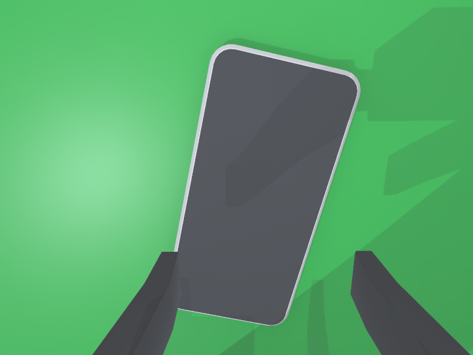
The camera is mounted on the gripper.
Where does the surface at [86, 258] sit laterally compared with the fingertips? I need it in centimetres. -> left: 9.7 cm
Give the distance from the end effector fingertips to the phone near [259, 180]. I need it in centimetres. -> about 5.5 cm
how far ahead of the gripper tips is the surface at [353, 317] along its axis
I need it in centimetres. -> about 5.9 cm
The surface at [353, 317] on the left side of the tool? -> no
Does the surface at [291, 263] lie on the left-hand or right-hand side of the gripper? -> right
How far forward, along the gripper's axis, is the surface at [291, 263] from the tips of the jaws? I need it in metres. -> about 0.050 m
